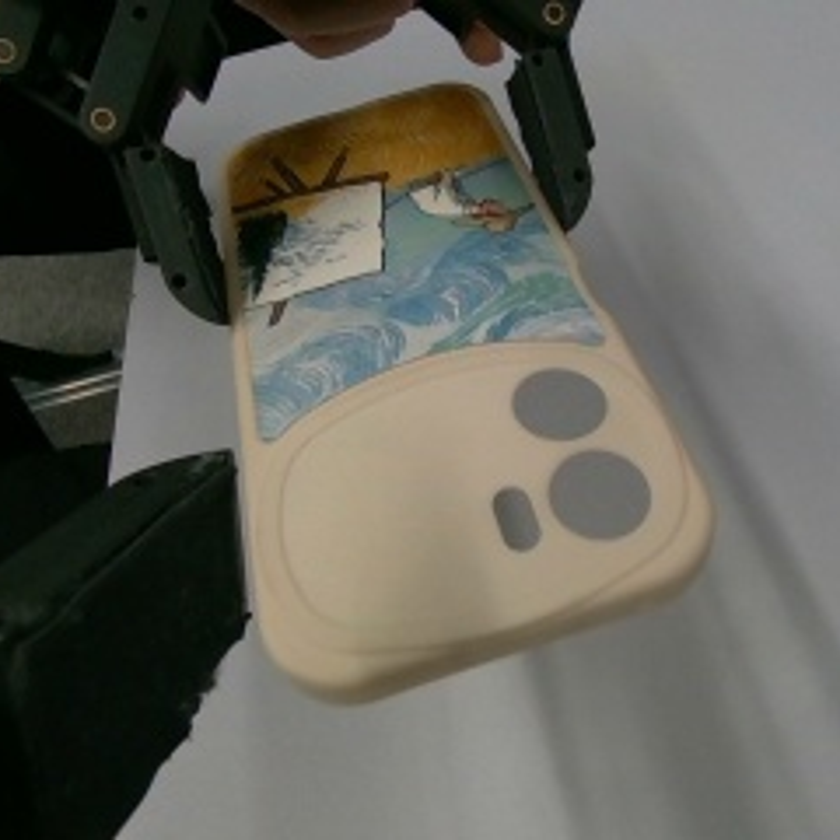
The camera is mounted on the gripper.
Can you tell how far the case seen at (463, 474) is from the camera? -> Measured from the camera, the case seen at (463, 474) is 14.0 centimeters away.
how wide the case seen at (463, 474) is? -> For the case seen at (463, 474), the width is 7.8 centimeters.
